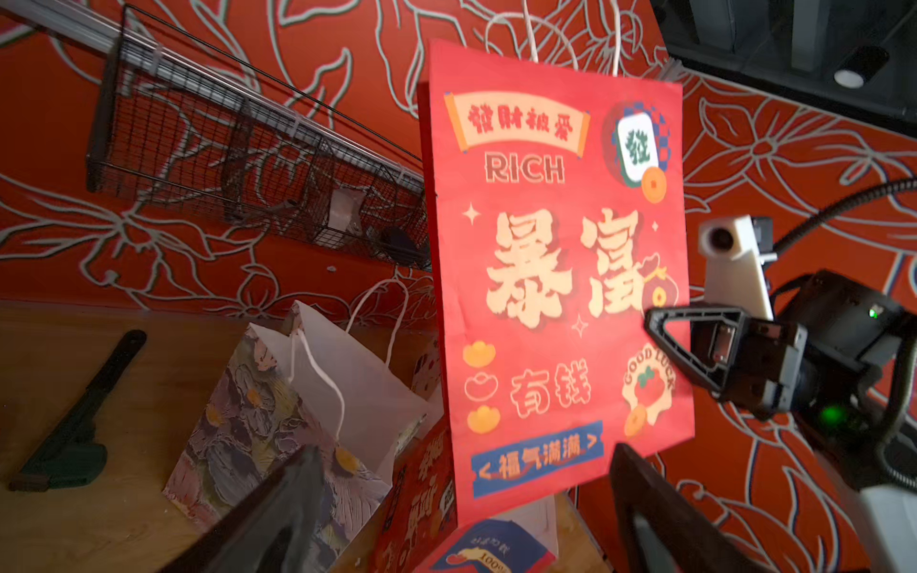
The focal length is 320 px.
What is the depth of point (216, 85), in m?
0.417
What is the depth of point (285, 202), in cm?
53.1
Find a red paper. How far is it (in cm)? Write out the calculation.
Location: (555, 201)
Opposite edges: (550, 67), (566, 487)
Span in pixels = √((566 − 550)² + (487 − 67)²) = 420 px
Physical span ≈ 26.6 cm
Distance from the camera = focal length × physical span ÷ span in pixels = 320 × 26.6 ÷ 420 = 20.3 cm
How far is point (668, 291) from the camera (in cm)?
25.4
